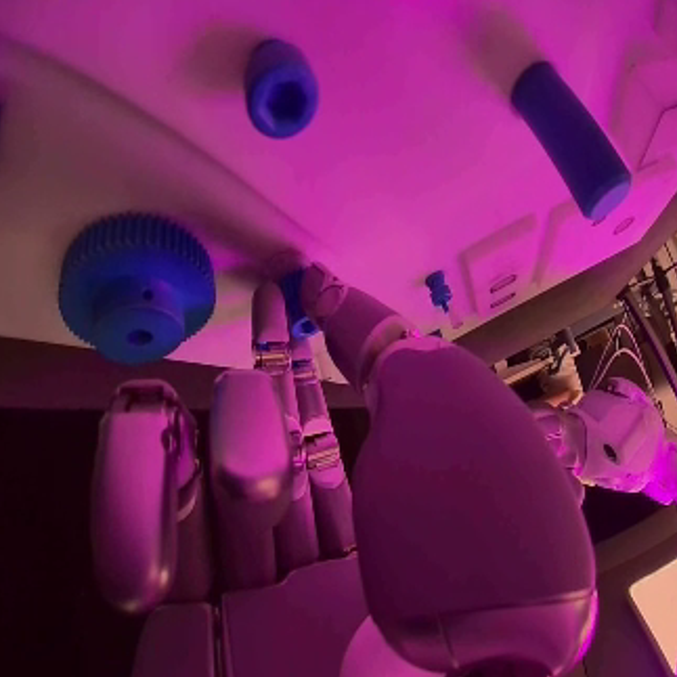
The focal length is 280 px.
Say how far the point at column 355, row 120 is from the point at column 508, row 156. [cm] Leave out the unit. 6.7
From where this photo was taken, how far away is the blue gear? [cm] Leave out the unit. 7.9
Locate a blue cylinder with one point. column 573, row 139
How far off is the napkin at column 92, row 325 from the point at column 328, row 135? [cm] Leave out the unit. Can't see any napkin.
